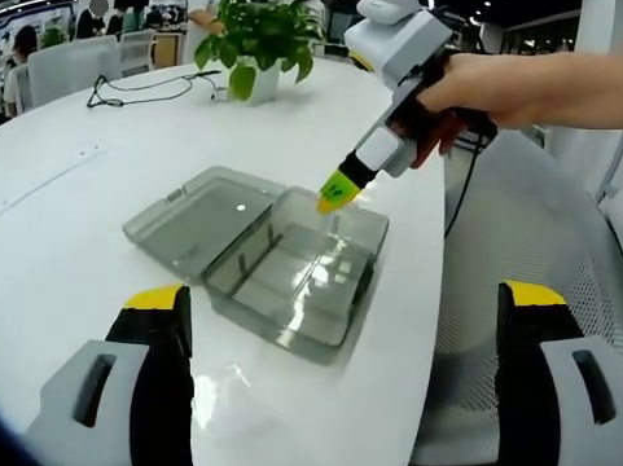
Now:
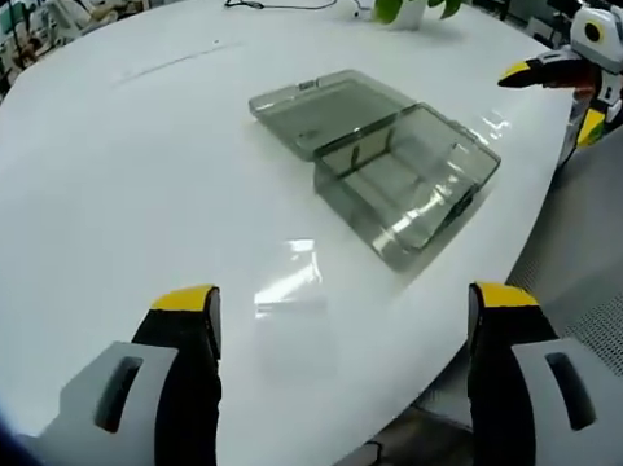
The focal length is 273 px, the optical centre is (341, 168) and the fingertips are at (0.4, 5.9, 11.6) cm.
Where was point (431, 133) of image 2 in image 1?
[311, 215]
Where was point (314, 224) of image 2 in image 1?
[228, 344]
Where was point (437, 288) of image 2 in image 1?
[372, 366]
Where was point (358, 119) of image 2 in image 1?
[235, 224]
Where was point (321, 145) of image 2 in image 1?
[206, 265]
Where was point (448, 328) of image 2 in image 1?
[401, 396]
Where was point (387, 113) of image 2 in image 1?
[263, 208]
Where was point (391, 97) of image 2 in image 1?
[262, 188]
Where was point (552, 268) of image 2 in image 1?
[473, 308]
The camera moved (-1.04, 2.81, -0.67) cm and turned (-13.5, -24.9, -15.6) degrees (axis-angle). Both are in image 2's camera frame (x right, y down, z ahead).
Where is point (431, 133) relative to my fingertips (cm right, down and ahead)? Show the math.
Same point in image 1: (311, 215)
Lens distortion: too large to triangulate
Depth ≈ 30.3 cm
Right of the camera ≈ 10.5 cm
Down from the camera ≈ -4.0 cm
Offset = (right, down, depth) - fingertips = (10.5, -4.0, 30.3) - (0.4, 5.9, 11.6) = (10.1, -9.9, 18.7) cm
If I closed now, would that point be between the fingertips? no
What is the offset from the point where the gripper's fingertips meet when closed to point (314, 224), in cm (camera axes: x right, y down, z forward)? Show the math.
Same point in image 1: (228, 344)
Lens distortion: too large to triangulate
Depth ≈ 22.5 cm
Right of the camera = (x - centre x) × depth / focal length = (314 - 341) × 22.5 / 273 = -2.2 cm
Down from the camera = (y - centre y) × depth / focal length = (224 - 168) × 22.5 / 273 = 4.6 cm
Offset = (right, down, depth) - fingertips = (-2.2, 4.6, 22.5) - (0.4, 5.9, 11.6) = (-2.6, -1.3, 10.9) cm
If I closed now, would that point be between the fingertips? no
